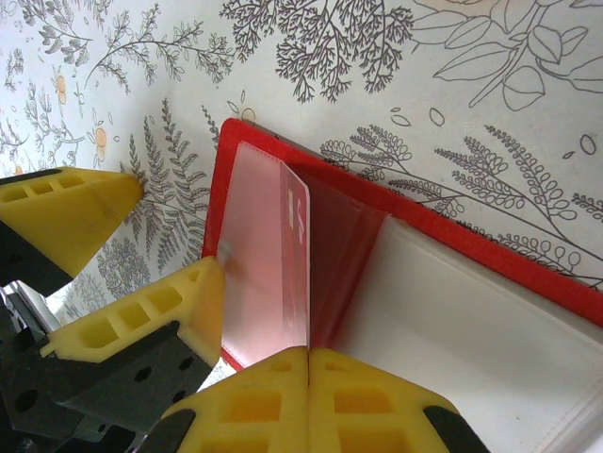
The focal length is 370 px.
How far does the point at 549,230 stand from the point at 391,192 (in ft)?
0.14

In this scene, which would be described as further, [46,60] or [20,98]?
[20,98]

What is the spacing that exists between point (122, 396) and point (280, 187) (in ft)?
0.28

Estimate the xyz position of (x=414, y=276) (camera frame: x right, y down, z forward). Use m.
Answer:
(0.032, 0.015, 0.106)

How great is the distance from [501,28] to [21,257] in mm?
208

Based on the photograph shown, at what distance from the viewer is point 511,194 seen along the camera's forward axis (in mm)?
92

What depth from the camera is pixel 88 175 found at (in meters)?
0.18

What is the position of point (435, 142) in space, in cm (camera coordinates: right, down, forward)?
(3.6, -2.3, 10.0)

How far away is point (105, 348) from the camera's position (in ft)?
0.36

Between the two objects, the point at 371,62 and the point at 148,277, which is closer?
the point at 371,62

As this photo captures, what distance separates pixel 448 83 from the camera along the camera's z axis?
96 mm

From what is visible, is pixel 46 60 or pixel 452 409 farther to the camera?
pixel 46 60

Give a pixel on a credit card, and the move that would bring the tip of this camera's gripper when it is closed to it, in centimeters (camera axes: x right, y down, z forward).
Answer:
(296, 255), offset (-0.4, -2.5, 4.0)

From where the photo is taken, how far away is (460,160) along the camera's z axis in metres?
0.10

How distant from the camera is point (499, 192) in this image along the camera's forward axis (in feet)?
0.30

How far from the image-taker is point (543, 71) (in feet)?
0.27

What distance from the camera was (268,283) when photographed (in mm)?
146

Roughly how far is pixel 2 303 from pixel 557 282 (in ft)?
0.70
